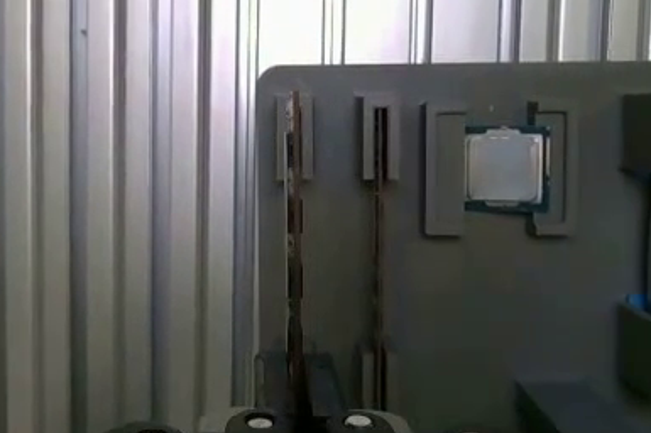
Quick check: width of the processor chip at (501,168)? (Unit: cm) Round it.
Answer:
3 centimetres
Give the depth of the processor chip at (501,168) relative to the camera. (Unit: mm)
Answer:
286 millimetres
